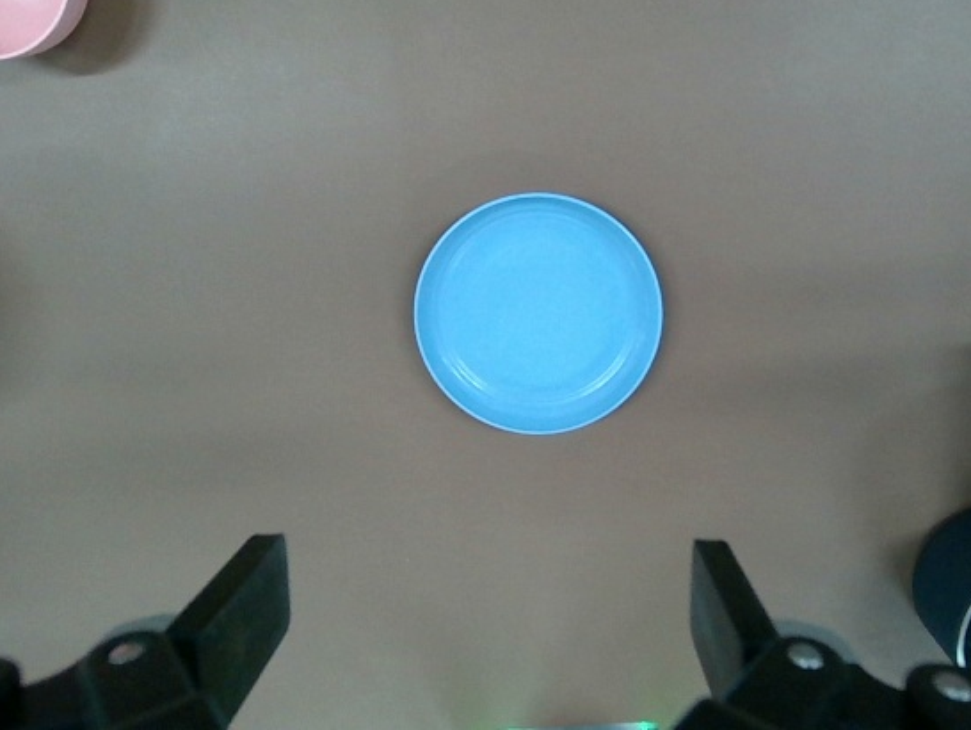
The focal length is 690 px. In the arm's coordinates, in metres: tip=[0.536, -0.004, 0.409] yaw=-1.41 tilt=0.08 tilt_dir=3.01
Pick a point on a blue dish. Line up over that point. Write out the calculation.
Blue dish: at (537, 316)
Going straight down, the gripper lands at: (534, 281)
Offset right in the image ≈ 0.002 m
Offset up in the image ≈ -0.029 m
Image right, in the arm's axes = (cos(yaw), sin(yaw)) = (cos(-1.41), sin(-1.41)) = (0.160, -0.987)
Image up, in the arm's axes = (-sin(yaw), cos(yaw)) = (0.987, 0.160)
Move = offset right · image right + offset up · image up = 0.002 · (0.160, -0.987) + (-0.029) · (0.987, 0.160) = (-0.028, -0.007) m
Target = tip + move = (0.536, -0.004) + (-0.028, -0.007) = (0.508, -0.011) m
Length of the move = √((-0.028)² + (-0.007)²) = 0.029 m
Lined up before the move (within 0.02 m)? 0.029 ≥ 0.02, so no
